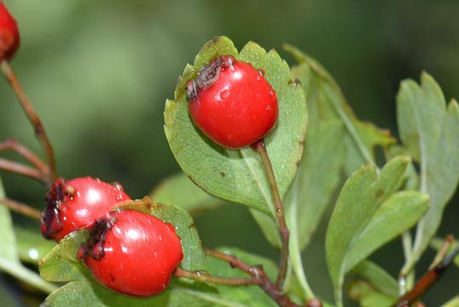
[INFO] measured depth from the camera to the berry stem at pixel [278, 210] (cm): 15
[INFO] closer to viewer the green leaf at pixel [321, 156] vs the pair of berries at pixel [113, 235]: pair of berries
